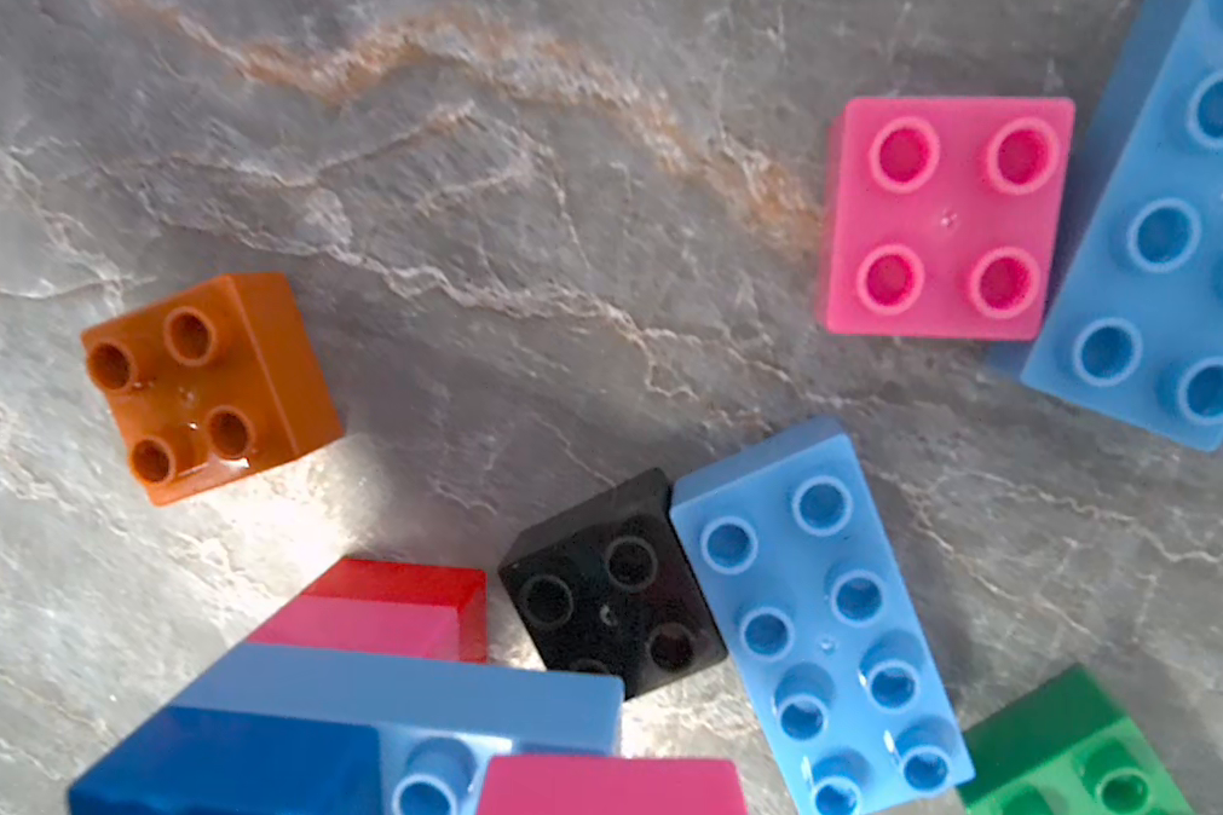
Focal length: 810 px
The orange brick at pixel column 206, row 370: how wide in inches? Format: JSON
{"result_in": 1.4}
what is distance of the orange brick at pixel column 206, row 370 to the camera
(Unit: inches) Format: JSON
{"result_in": 5.6}
